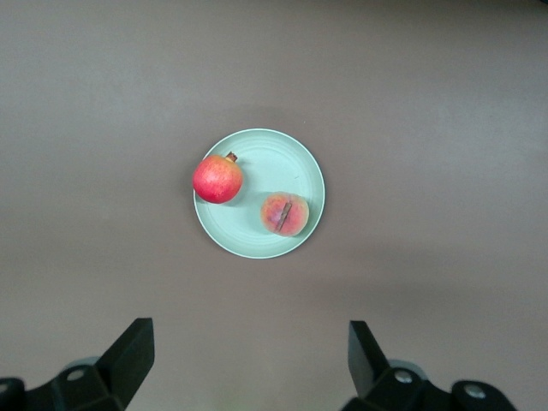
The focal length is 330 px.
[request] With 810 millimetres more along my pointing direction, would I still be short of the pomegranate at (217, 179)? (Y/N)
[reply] N
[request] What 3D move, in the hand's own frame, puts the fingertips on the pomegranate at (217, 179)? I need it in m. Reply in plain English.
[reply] In the end effector's own frame, reaching the pomegranate at (217, 179) takes a move of 0.078 metres to the left, 0.061 metres up and 0.373 metres forward.
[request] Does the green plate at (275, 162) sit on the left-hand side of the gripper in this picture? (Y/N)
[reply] N
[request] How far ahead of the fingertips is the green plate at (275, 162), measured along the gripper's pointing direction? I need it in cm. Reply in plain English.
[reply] Looking down the gripper's axis, the fingertips are behind the green plate at (275, 162) by 43.4 centimetres.
